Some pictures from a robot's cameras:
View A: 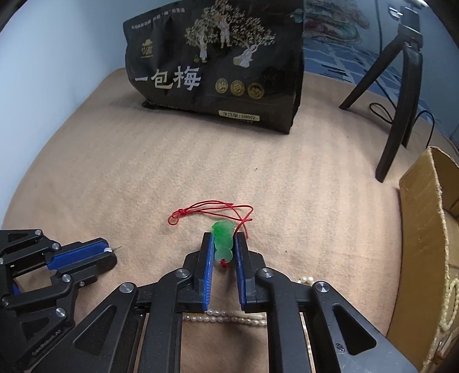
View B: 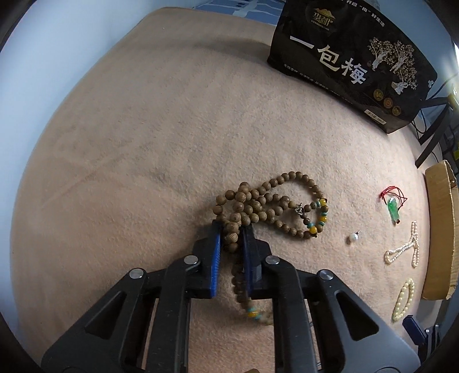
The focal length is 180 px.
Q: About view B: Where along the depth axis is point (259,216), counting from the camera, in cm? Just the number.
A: 11.9
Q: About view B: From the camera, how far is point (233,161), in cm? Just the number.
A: 13.7
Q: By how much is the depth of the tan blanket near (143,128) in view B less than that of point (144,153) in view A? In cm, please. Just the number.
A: 5.0
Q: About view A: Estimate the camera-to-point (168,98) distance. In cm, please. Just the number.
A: 21.1
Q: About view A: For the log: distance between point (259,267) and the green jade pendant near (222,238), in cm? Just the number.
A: 3.8
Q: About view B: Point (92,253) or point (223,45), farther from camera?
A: point (223,45)
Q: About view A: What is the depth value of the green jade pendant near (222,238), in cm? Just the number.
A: 11.8
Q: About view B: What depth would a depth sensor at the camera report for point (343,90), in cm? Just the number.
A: 17.4
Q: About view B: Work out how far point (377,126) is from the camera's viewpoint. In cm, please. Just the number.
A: 19.1
